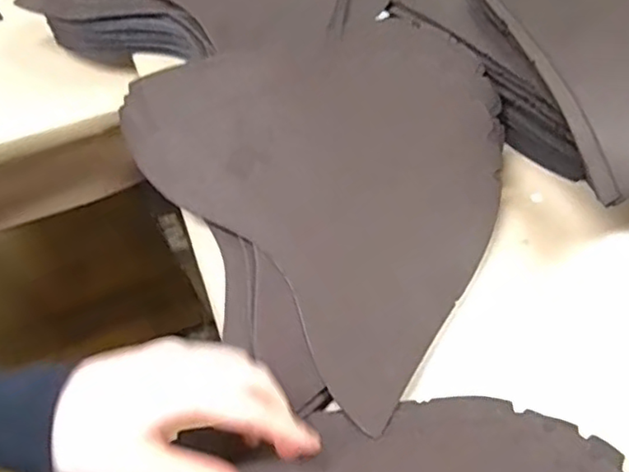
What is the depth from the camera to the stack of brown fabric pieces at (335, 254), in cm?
44.4
